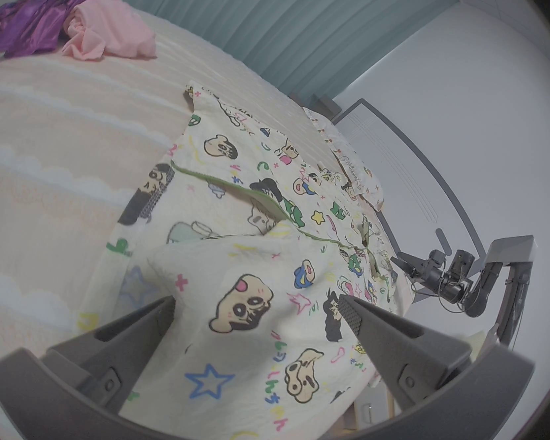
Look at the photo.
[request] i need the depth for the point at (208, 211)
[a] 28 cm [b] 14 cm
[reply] b
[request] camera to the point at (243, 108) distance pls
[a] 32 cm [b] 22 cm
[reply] a
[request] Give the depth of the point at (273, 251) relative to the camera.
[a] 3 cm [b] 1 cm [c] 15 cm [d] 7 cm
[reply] c
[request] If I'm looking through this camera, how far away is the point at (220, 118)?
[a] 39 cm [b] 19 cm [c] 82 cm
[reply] b
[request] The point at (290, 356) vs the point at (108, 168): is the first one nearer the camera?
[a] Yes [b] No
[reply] b
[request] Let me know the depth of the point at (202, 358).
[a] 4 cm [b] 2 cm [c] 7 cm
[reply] c
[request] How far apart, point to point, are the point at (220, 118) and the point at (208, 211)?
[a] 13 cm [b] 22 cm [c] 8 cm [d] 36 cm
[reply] a
